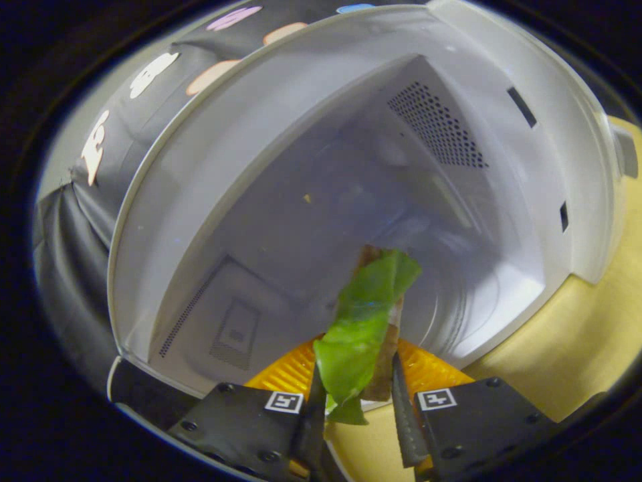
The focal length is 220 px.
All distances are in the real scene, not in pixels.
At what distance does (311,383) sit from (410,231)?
10.02 inches

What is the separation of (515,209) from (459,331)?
114 millimetres

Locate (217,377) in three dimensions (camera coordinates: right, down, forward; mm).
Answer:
(-113, 152, 155)

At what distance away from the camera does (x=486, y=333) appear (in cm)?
10.9

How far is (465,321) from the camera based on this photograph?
0.131 m

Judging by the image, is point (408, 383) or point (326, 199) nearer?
point (408, 383)

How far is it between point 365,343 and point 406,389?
0.110ft

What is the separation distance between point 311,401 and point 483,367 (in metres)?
0.168

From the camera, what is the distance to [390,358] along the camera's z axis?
96mm

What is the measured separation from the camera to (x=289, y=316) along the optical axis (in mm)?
329

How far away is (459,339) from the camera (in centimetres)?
12.6

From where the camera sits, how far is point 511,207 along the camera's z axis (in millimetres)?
84

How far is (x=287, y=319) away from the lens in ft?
1.056

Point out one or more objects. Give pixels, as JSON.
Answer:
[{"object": "white microwave", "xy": [340, 167]}]

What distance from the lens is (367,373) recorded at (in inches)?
3.21

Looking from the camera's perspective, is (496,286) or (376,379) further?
(496,286)

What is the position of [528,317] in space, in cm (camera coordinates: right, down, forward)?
(16.6, 7.2, 10.0)
